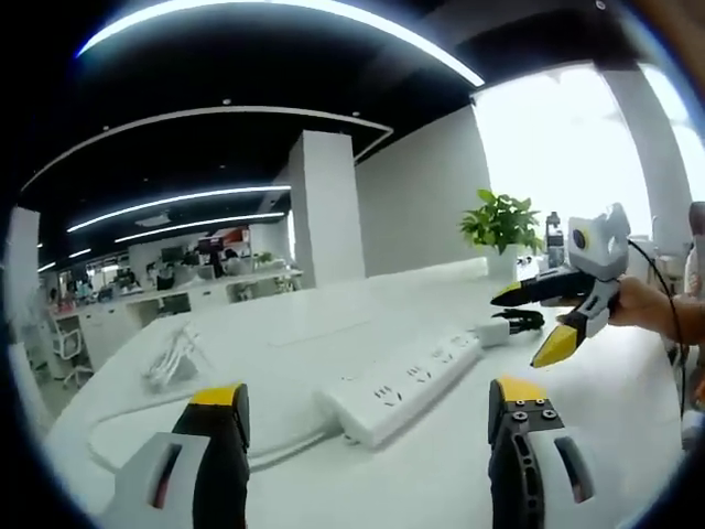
Relative to the camera, is the point at (481,171) nearer than the point at (342,409)? Return a boolean.
False
Which is the closer of the two, the point at (246,223) or the point at (423,205)? Reply in plain English.
Looks like the point at (423,205).
Can you tell me which is farther away, the point at (458,174) or the point at (201,184)? Reply in plain English.
I'd go with the point at (201,184).
